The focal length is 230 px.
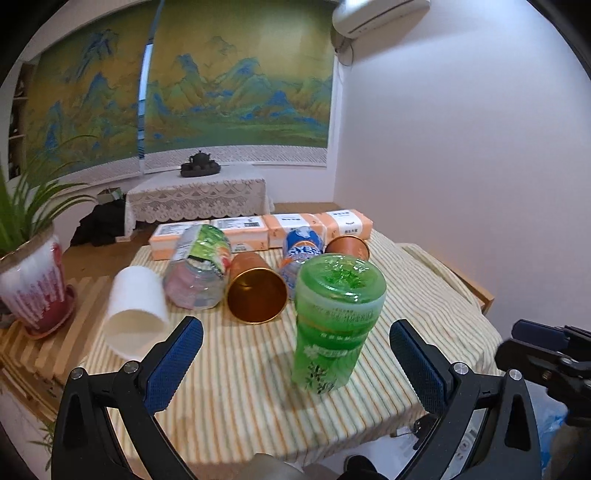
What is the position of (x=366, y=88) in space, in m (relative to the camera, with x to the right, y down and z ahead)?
(0.488, -1.135, 1.225)

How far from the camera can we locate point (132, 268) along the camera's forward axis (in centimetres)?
21.7

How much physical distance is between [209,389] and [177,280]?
13.5cm

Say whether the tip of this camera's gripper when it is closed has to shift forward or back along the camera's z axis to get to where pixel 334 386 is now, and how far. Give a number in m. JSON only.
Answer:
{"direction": "forward", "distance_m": 0.051}

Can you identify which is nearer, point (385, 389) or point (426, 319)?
point (385, 389)

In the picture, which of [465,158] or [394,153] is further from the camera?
[394,153]

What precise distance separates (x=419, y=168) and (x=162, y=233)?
113.0 centimetres

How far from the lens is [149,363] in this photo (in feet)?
0.216

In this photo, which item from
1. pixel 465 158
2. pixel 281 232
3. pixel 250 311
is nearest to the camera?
pixel 250 311

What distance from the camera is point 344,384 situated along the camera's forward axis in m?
0.189

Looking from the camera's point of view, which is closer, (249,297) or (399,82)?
(249,297)

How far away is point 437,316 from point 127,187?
1.975 meters

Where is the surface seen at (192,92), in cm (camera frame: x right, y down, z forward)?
(-76.5, -116.4, 122.7)

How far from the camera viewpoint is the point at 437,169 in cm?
86.2

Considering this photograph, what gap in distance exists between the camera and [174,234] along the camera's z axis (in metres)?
0.368

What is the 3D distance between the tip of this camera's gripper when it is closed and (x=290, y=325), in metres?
0.145

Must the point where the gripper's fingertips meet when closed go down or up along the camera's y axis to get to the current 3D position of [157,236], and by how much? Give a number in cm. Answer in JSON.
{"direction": "up", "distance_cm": 6.3}

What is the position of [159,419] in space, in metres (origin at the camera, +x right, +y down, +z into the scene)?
(-0.121, 0.149, 0.131)

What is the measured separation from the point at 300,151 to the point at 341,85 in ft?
2.293

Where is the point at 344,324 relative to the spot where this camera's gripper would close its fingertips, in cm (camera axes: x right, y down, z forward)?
(3.1, 1.2, 0.7)

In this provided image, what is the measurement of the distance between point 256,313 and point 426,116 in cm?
116.4

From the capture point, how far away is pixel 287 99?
57.55 inches

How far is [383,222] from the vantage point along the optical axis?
1339 mm

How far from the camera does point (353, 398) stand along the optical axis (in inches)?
6.95

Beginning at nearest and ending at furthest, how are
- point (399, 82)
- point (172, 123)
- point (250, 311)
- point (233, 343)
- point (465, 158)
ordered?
point (233, 343)
point (250, 311)
point (465, 158)
point (399, 82)
point (172, 123)

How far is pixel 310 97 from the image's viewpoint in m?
1.491
